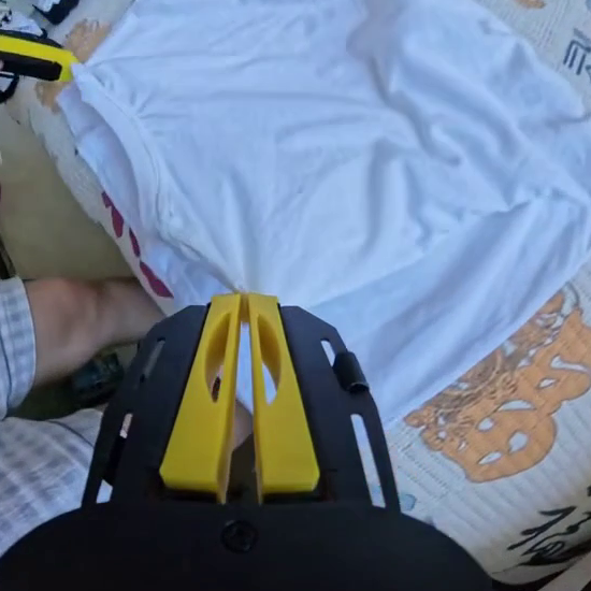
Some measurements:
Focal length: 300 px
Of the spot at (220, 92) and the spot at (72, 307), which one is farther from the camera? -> The spot at (72, 307).
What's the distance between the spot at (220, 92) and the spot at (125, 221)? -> 0.17m.
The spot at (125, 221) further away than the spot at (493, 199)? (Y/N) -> Y.
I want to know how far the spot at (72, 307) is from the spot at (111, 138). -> 0.22m.
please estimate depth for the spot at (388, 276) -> 0.21m.
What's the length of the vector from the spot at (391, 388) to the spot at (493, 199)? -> 0.16m.
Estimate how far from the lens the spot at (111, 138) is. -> 0.27m.
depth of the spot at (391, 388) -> 0.22m.
